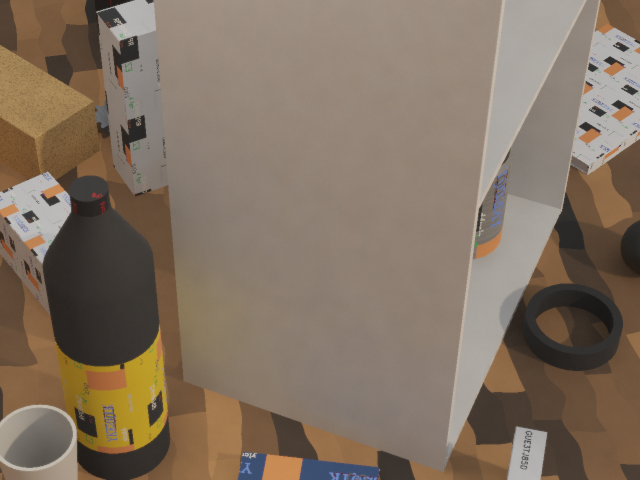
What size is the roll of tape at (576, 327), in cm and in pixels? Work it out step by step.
Physical size ≈ 9.2 cm
Opposite edges: (525, 315), (619, 338)
Size in the image = √((619 − 525)² + (338 − 315)²) = 97 px
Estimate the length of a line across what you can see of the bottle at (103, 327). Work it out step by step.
Physical size ≈ 8.6 cm
Opposite edges: (54, 332), (159, 322)
Size in the image = √((159 − 54)² + (332 − 322)²) = 105 px
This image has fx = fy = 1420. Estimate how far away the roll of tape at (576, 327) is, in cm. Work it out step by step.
Distance from the camera = focal length × physical size / size in the image = 1420 × 9.2 / 97 = 134.7 cm
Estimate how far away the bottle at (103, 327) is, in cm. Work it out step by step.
Distance from the camera = focal length × physical size / size in the image = 1420 × 8.6 / 105 = 116.3 cm
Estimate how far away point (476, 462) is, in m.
1.287
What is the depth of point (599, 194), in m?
1.550
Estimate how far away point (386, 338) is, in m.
1.191
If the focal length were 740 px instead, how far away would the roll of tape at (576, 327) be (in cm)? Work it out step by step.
Distance from the camera = focal length × physical size / size in the image = 740 × 9.2 / 97 = 70.2 cm
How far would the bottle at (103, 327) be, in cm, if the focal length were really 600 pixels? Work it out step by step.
Distance from the camera = focal length × physical size / size in the image = 600 × 8.6 / 105 = 49.1 cm
